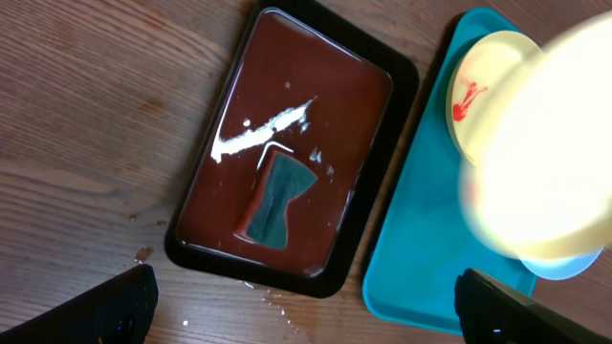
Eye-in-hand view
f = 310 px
How should the TCP move, along its own three axes, to reach the black tray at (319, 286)? Answer in m. 0.014 m right, 0.195 m down, 0.185 m forward
In this wrist-cam shot, is the blue plate at (427, 248) on the left or the right side of the fingers? Right
Estimate how much forward motion is left before the fingertips come level with the blue plate at (427, 248). Answer in m. 0.257 m
